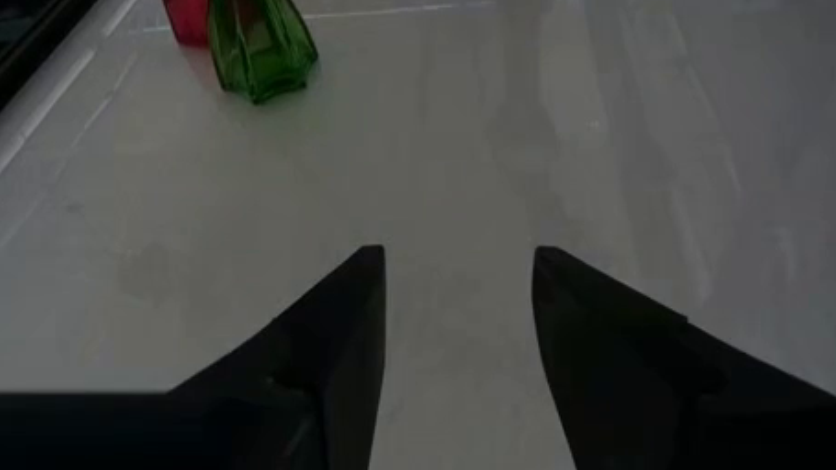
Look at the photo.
Projected onto the approach axis, the distance from the fingertips to the green vase at pixel x=252, y=6 comes to 10 inches.
Lining up the fingers on the green vase at pixel x=252, y=6 means moving them 4 inches to the left and 1 inch up.
